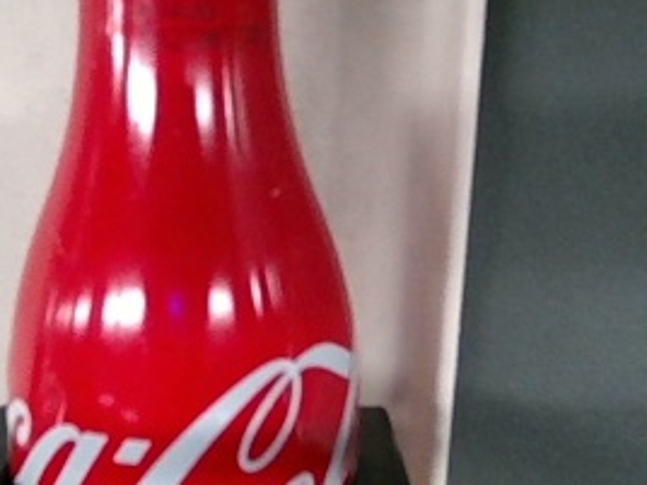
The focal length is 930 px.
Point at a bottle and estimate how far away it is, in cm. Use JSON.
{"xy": [182, 367], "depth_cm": 11.1}
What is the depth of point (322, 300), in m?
0.12
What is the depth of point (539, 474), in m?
0.18
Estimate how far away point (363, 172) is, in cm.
17.4
